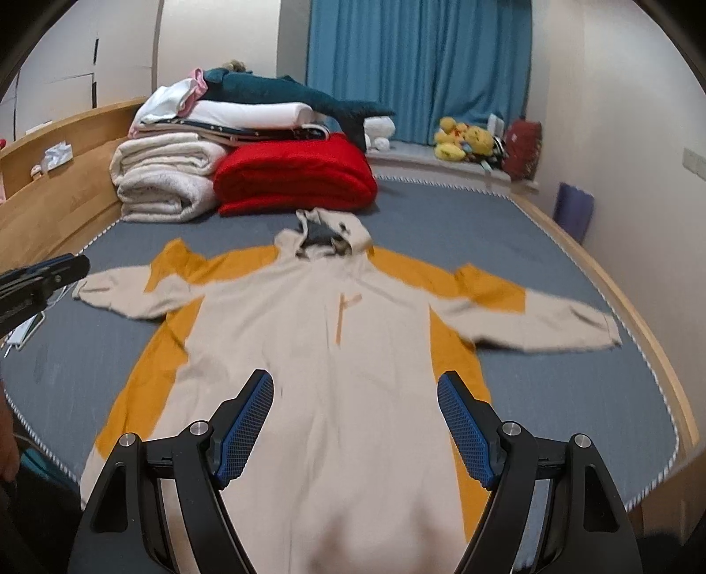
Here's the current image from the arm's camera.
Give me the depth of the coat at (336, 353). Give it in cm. 43.4
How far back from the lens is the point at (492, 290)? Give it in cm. 56.2
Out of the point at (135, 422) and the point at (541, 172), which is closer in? point at (135, 422)
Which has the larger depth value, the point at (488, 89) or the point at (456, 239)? point at (488, 89)
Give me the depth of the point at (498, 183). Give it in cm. 123.6
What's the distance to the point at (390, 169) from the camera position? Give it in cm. 127.2
